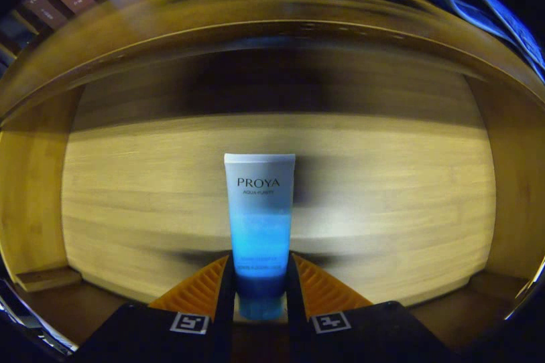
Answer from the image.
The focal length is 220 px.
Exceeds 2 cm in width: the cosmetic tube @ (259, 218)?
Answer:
yes
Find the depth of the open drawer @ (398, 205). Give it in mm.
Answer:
126 mm
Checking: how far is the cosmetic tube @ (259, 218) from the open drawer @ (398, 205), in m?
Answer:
0.095 m
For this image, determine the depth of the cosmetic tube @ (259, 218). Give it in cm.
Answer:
10.5 cm
